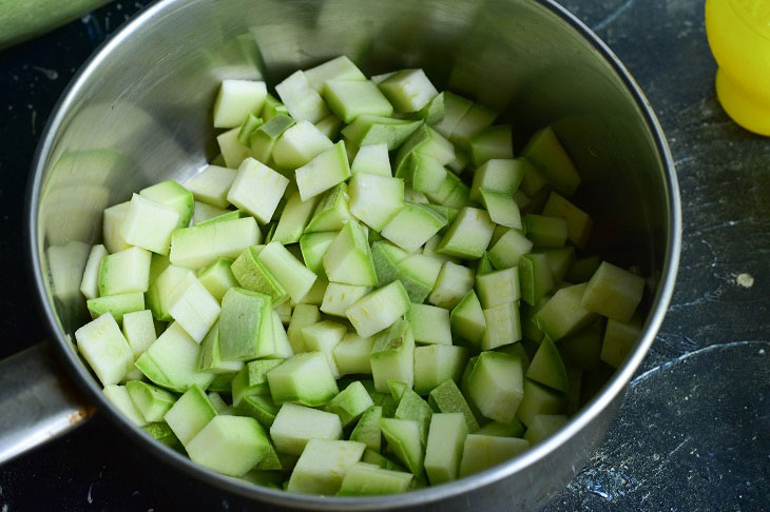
what is distance between the spot at <110, 156> and the diced zucchini cube @ <212, 242>
[1] 3.8 cm
[2] 1.8 cm
Answer:
1
I'd like to know the distance between the spot at <439, 232> and the spot at <319, 39>.
[1] 27.7 cm
[2] 13.5 cm
[3] 6.6 cm
[4] 3.2 cm
Answer:
3
i need the depth for the diced zucchini cube @ <212, 242>
[1] 33.4 cm
[2] 134.5 cm
[3] 67.1 cm
[4] 269.7 cm
Answer:
1
the depth at the spot at <384, 281>?
[1] 33.3 cm
[2] 21.7 cm
Answer:
1
